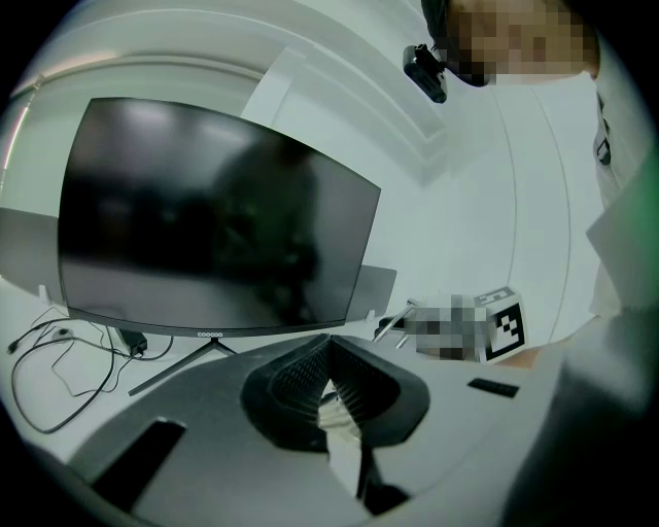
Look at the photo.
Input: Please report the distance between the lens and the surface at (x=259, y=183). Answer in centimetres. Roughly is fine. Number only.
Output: 21
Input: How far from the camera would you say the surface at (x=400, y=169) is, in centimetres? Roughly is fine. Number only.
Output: 70
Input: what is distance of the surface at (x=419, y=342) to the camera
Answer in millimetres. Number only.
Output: 168
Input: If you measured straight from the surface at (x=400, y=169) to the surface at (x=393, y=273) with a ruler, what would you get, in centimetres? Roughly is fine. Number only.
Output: 54
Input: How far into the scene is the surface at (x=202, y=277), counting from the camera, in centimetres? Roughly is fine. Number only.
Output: 20
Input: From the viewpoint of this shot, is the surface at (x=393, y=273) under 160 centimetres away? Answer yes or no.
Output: Yes
